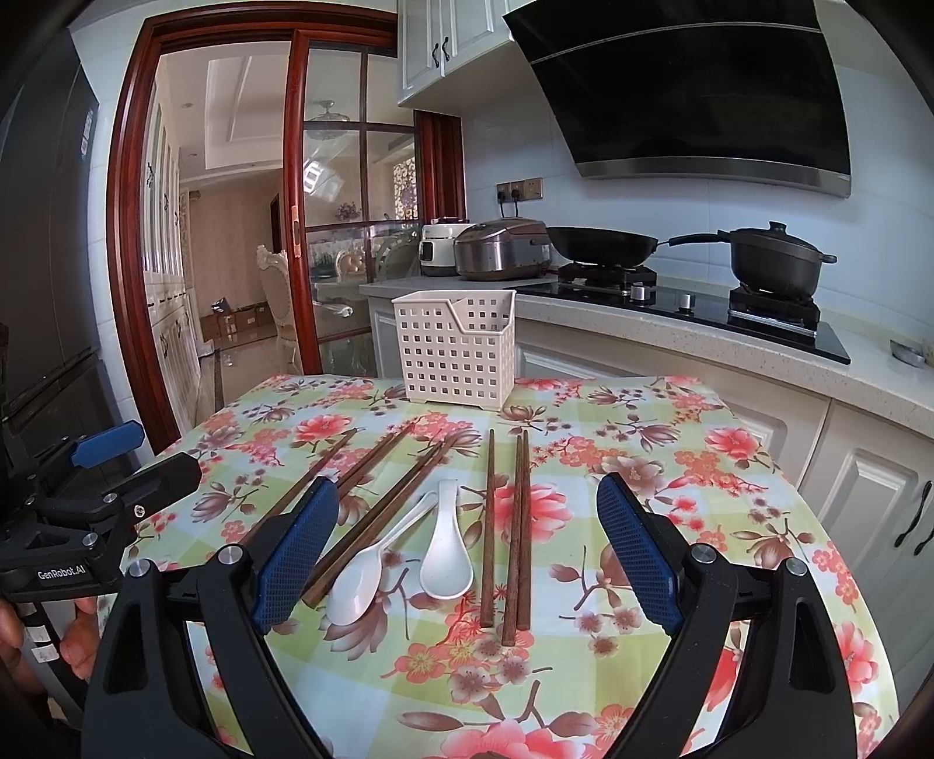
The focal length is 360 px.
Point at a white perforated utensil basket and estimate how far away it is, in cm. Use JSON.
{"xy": [455, 336], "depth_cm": 44.2}
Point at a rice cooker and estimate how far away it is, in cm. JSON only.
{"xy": [436, 249], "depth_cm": 136.5}
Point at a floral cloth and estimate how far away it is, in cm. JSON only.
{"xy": [410, 681], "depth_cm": 15.1}
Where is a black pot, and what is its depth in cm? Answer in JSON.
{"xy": [757, 251], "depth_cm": 49.6}
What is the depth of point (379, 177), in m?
1.455
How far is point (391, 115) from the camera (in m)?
1.349
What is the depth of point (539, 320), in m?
0.718
